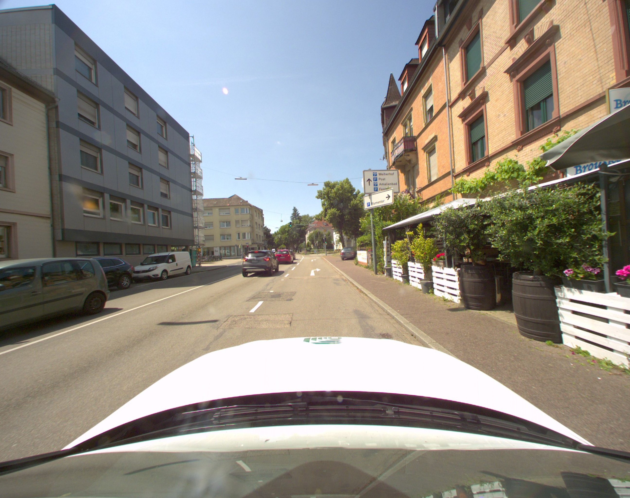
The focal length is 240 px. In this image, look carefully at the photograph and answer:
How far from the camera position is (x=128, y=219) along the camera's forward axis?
1666cm

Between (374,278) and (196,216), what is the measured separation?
22.9 metres

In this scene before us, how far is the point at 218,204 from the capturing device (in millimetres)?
58019

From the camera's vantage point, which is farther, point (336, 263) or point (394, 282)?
point (336, 263)

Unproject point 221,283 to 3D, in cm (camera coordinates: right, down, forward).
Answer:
(-483, 174, 1169)

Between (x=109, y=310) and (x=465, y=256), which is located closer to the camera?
(x=465, y=256)

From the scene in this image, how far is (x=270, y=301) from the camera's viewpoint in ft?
22.9

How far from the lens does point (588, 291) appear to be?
2.86 metres

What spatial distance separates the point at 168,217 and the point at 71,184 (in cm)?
904

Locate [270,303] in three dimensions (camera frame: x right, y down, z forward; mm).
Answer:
(-1419, 1596, 6806)

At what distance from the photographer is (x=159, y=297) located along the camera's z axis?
8.54 m

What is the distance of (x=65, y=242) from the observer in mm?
12733

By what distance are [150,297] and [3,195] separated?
28.6 feet

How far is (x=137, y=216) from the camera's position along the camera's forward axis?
69.0ft

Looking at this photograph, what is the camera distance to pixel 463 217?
4.92 metres

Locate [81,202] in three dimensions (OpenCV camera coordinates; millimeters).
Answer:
(-13334, -2463, 13207)

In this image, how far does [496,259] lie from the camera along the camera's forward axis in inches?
153

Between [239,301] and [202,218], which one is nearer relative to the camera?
[239,301]

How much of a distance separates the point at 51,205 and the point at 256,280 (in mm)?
11138

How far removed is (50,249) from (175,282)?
5.83m

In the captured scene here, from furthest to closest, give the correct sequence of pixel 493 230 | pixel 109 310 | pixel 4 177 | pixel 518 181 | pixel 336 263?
pixel 336 263
pixel 4 177
pixel 109 310
pixel 493 230
pixel 518 181

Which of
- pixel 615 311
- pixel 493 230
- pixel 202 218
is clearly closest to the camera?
pixel 615 311

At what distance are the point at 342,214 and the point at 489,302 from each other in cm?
3271
